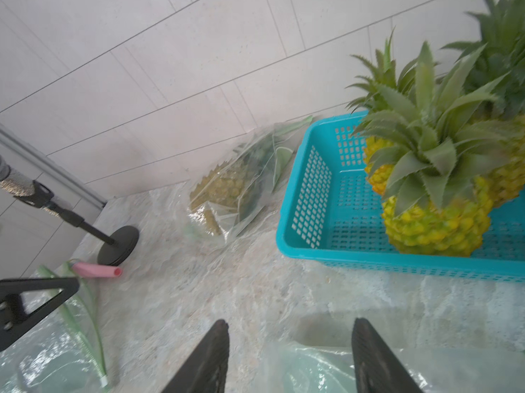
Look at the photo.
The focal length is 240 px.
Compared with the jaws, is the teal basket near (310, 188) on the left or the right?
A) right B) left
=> A
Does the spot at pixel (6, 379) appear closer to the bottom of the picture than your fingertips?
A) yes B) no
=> A
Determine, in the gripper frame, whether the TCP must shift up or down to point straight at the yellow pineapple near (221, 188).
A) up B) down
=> B
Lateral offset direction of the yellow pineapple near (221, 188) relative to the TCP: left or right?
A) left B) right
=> A
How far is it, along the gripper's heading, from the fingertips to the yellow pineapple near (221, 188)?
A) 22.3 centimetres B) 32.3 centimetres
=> B
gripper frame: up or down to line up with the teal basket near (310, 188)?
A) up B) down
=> B
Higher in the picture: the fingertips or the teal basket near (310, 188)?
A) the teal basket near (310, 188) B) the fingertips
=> A
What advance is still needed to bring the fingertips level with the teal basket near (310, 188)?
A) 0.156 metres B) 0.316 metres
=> B
